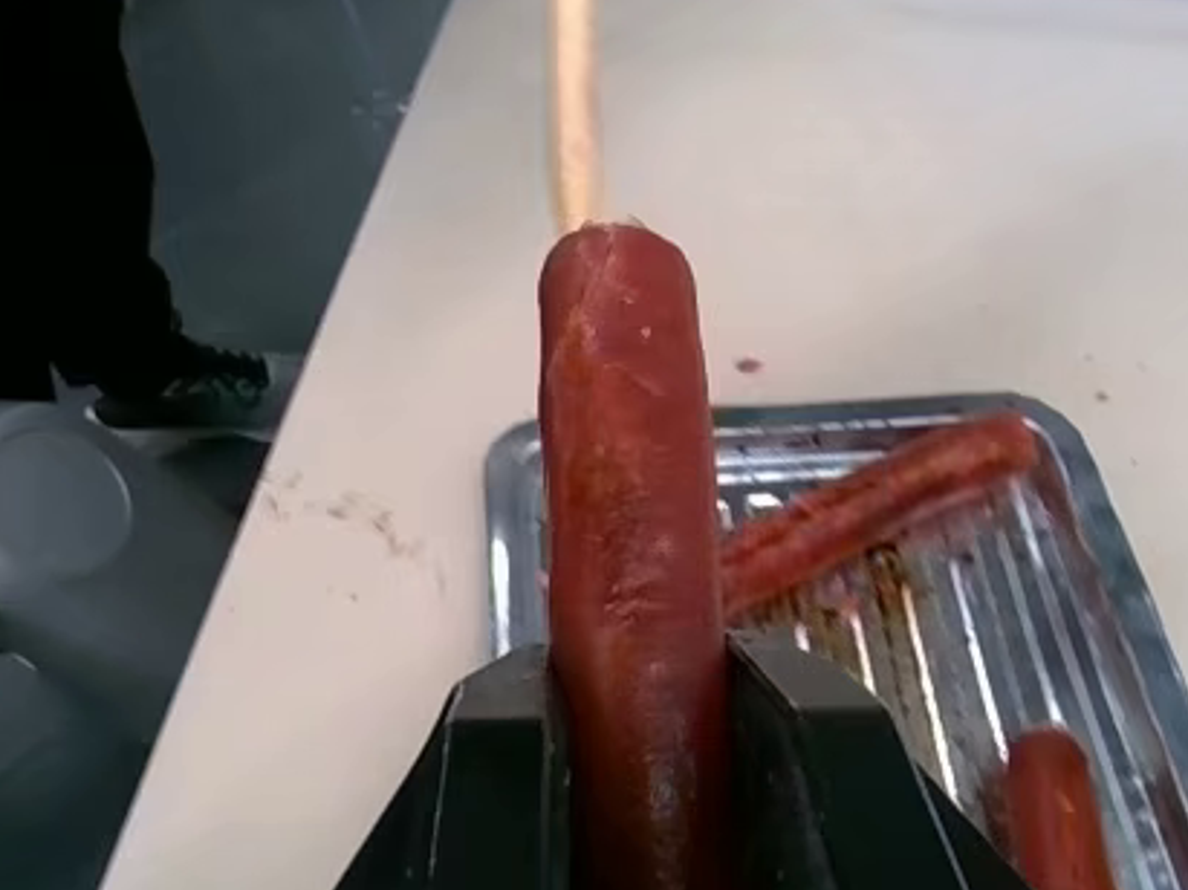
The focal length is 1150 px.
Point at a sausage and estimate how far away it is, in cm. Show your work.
Pixel: (946, 466)
Edge pixels: (854, 473), (889, 540)
Size in the image = √((889 − 854)² + (540 − 473)²) = 76 px
Real size ≈ 1.6 cm
Distance = focal length × real size / size in the image = 1150 × 1.6 / 76 = 24.2 cm
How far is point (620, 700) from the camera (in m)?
0.09
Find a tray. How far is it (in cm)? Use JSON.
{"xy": [992, 625], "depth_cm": 23.8}
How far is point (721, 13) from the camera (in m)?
0.36
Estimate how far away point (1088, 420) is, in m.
0.27
